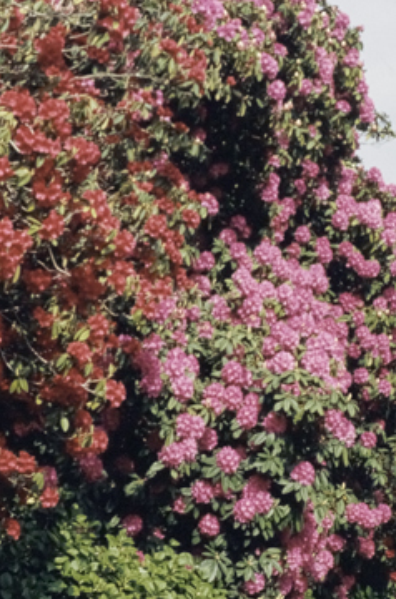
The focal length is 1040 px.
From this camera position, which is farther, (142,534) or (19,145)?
(142,534)

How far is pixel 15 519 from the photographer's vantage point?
5786mm

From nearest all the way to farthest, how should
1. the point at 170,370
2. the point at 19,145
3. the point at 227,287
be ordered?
the point at 19,145
the point at 170,370
the point at 227,287

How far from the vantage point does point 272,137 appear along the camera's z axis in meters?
8.59

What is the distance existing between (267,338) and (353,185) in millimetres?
2731

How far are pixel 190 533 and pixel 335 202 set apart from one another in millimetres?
3459

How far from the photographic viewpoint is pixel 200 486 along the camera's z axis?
24.1ft

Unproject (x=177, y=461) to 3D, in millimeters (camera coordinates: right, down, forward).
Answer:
(-145, 1122, 7116)

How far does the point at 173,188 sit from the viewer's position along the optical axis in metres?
6.96

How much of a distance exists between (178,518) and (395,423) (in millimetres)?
3373

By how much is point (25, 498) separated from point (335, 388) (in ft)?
9.75

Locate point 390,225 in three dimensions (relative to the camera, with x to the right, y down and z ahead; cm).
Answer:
(183, -70, 997)

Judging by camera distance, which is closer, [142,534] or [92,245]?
[92,245]

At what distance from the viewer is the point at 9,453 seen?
16.5 feet

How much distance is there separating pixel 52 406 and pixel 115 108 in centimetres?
186

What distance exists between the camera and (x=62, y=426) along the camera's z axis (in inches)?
206

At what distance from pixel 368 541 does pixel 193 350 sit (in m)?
3.43

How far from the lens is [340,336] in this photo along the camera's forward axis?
9.09 m

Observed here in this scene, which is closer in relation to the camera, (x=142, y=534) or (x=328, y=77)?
(x=142, y=534)

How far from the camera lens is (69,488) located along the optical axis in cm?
703

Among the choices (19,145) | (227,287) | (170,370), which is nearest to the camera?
(19,145)

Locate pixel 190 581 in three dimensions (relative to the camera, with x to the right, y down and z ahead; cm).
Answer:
(-6, 203, 733)

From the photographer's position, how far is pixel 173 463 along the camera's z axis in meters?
7.13
